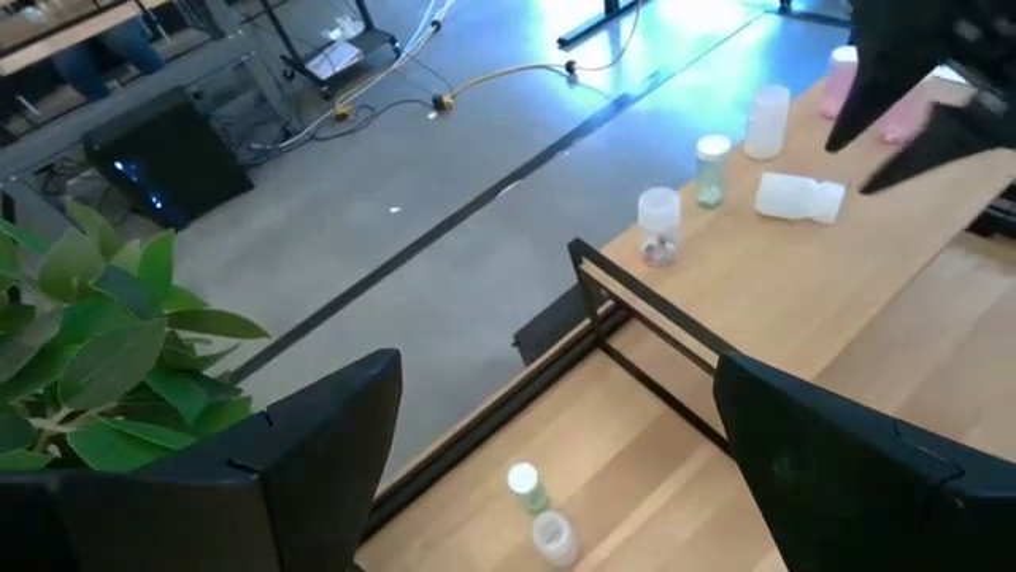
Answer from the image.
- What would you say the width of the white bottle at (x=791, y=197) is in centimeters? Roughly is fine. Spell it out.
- Three centimetres
